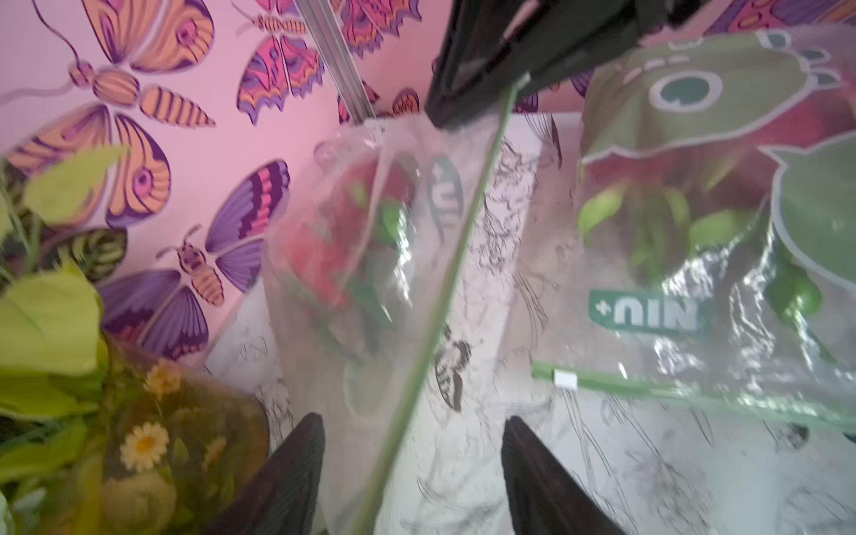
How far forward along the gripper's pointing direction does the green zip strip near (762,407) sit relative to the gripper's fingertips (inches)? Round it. 2
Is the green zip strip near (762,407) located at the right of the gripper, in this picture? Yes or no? yes
